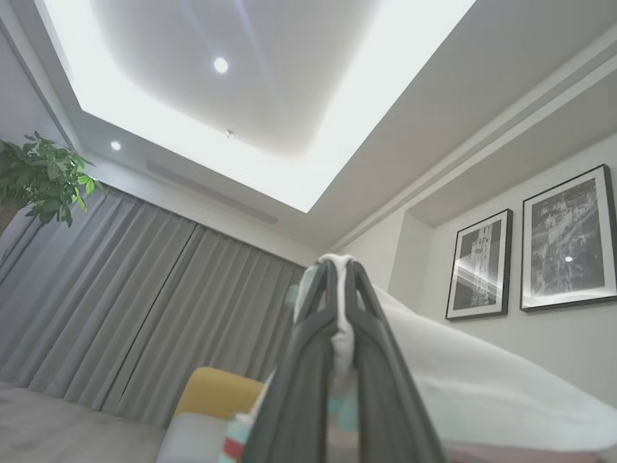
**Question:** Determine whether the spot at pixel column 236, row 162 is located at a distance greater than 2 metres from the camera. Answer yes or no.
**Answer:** yes

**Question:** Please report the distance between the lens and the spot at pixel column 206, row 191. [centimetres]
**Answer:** 370.1 centimetres

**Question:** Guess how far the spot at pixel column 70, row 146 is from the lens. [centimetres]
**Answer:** 332.6 centimetres

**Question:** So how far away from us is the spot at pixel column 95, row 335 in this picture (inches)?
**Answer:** 120.9 inches

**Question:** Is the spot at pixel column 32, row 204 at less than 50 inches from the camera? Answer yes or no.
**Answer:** no

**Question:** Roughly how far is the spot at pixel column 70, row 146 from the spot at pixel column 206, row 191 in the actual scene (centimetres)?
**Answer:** 134.4 centimetres

